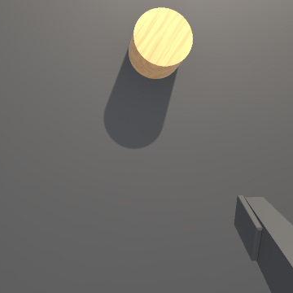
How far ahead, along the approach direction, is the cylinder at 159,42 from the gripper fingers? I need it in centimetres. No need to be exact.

19 centimetres ahead.

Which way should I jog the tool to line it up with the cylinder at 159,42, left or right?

Hmm, right.

